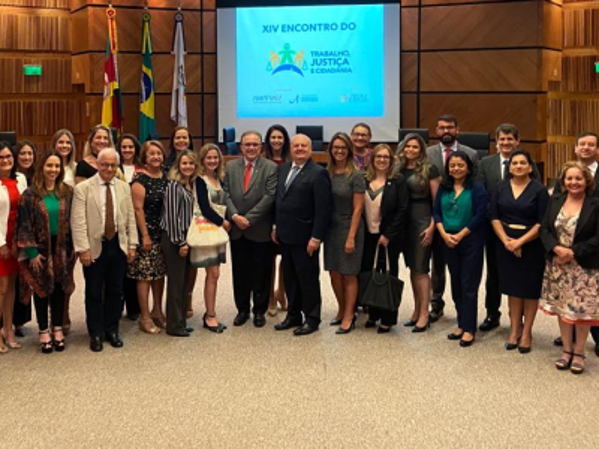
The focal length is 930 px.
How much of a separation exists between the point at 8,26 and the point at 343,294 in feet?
31.7

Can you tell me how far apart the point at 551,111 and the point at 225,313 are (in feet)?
28.6

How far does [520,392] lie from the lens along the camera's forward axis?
5411 millimetres

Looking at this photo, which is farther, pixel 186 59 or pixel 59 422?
pixel 186 59

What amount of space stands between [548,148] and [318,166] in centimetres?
885

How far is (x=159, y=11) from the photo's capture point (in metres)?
14.2

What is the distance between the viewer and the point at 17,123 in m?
14.6

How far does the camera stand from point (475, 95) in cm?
1398

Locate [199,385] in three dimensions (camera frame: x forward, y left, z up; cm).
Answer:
(550, 59, -96)

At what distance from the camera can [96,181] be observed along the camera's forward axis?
6.20m

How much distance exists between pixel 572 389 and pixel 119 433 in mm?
2624

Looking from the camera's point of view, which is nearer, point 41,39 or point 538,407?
point 538,407

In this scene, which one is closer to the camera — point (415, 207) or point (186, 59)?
point (415, 207)

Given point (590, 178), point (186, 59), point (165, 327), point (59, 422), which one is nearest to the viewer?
point (59, 422)

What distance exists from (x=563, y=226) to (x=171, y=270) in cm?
269

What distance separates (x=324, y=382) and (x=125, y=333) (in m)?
1.85

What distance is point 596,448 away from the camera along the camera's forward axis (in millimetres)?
4527

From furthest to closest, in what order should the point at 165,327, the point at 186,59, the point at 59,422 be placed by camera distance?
the point at 186,59, the point at 165,327, the point at 59,422

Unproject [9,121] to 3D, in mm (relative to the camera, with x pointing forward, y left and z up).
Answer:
(14550, 4599, 1630)

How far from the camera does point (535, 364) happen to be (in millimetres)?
6010

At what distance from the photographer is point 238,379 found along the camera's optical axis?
222 inches

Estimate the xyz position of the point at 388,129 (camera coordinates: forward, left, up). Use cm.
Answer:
(1413, -134, 144)

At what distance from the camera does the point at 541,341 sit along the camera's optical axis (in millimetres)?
6544
